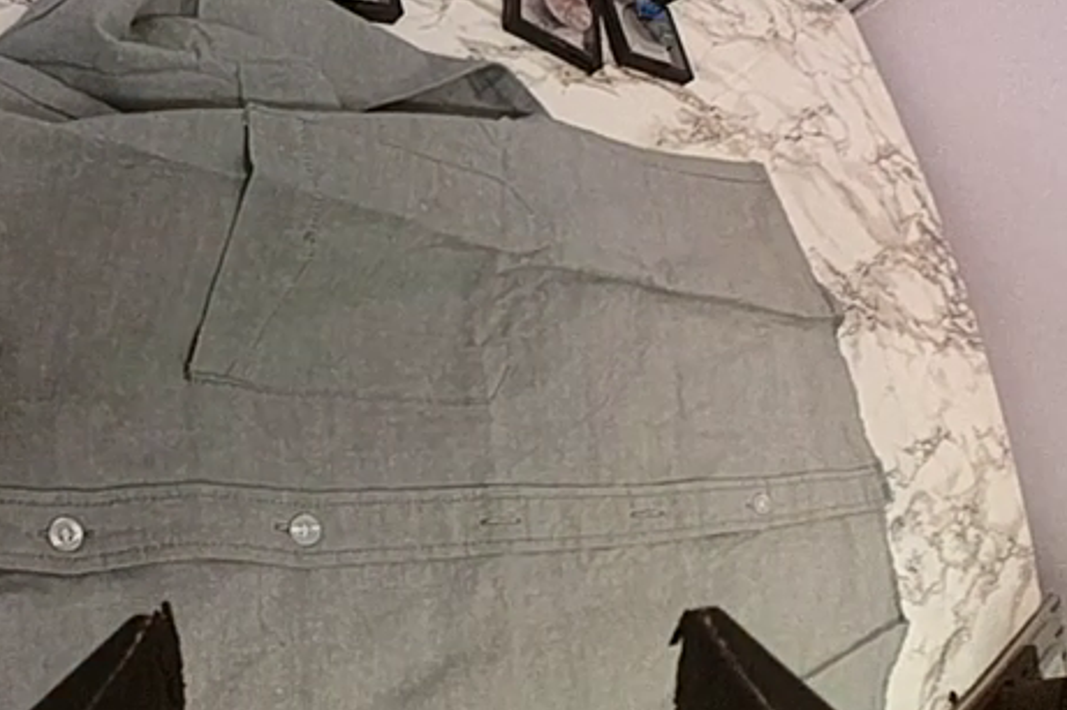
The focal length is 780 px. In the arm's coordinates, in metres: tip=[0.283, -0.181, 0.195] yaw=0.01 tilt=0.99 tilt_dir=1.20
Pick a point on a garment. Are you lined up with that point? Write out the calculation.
Garment: pixel (207, 299)
Going straight down, the gripper lands at: (166, 619)
Gap right in the picture ≈ 0.003 m
Gap up in the picture ≈ 0.116 m
Picture right, in the arm's axes = (cos(yaw), sin(yaw)) = (cos(0.01), sin(0.01)) = (1.000, 0.010)
Picture up, in the arm's axes = (-sin(yaw), cos(yaw)) = (-0.010, 1.000)
Move = gap right * picture right + gap up * picture up = 0.003 * (1.000, 0.010) + 0.116 * (-0.010, 1.000) = (0.002, 0.116) m
Target = tip + move = (0.283, -0.181) + (0.002, 0.116) = (0.285, -0.065) m
Length of the move = sqrt(0.002^2 + 0.116^2) = 0.116 m
Lined up (within 0.02 m)? 0.116 >= 0.02, so no
